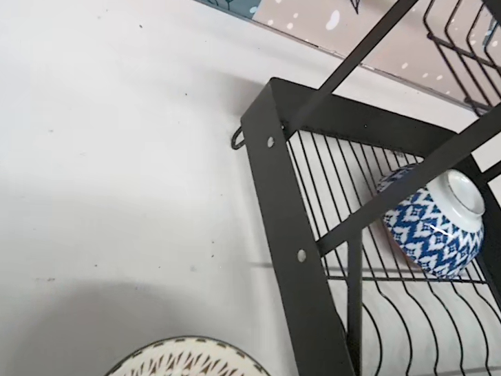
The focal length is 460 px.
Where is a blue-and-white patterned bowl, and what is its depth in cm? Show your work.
Position in the image: (437, 226)
Opposite edges: (405, 254), (482, 198)
Apparent size = √((482 - 405)² + (254 - 198)²) = 95 px
Real size ≈ 9.0 cm
Depth = focal length × real size / apparent size = 460 × 9.0 / 95 = 43.6 cm
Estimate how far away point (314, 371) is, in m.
0.30
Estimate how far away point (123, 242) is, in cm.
33.0
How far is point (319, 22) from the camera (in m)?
0.65
